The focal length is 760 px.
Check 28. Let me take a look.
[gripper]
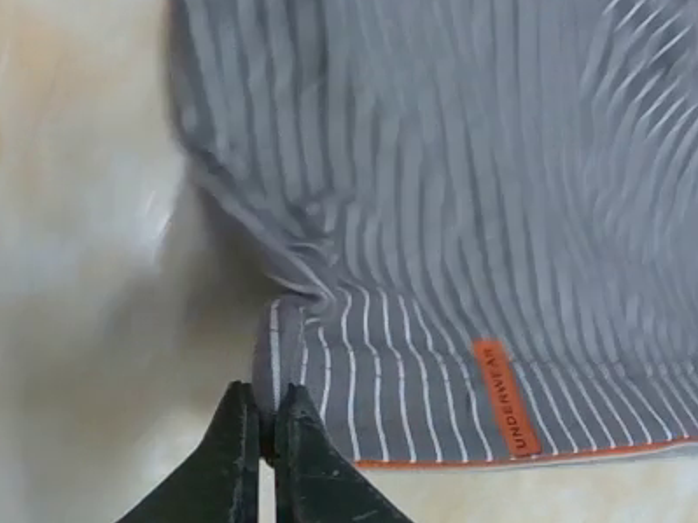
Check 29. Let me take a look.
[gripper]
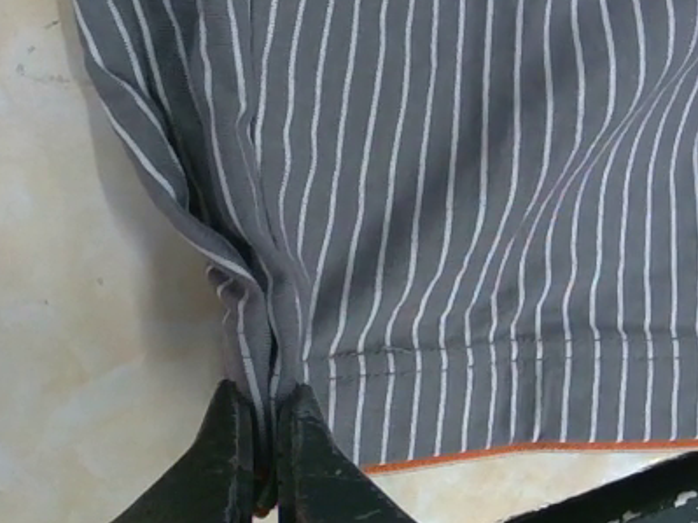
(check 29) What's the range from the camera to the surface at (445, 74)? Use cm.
17.0 centimeters.
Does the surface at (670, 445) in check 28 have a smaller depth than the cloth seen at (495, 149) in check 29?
No.
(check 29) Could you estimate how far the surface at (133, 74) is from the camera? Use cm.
14.4 centimeters.
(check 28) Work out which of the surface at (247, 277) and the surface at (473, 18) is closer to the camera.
The surface at (247, 277).
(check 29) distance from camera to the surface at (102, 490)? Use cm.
15.3 centimeters.
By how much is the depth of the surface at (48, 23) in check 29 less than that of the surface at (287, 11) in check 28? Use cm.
2.8 centimeters.
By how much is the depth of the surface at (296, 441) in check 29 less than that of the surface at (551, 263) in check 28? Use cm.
10.7 centimeters.
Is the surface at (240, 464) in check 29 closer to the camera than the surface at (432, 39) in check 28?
Yes.
